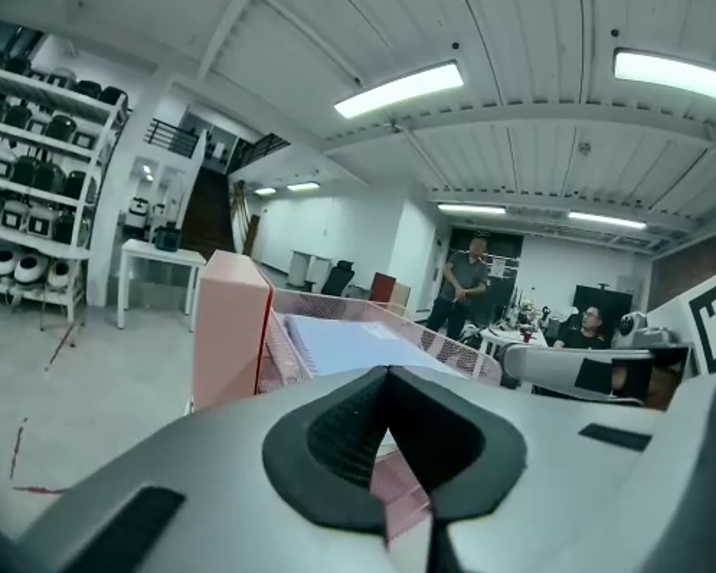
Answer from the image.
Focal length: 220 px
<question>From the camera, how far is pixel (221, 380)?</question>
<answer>Close to 18.5 centimeters.</answer>
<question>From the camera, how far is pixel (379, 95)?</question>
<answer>Close to 137.4 centimeters.</answer>
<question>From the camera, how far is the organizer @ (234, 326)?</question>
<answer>Close to 18.2 centimeters.</answer>
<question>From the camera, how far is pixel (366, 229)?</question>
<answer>Close to 397.7 centimeters.</answer>
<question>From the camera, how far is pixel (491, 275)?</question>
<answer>Close to 444.7 centimeters.</answer>
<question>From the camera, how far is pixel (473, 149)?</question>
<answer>Close to 223.0 centimeters.</answer>
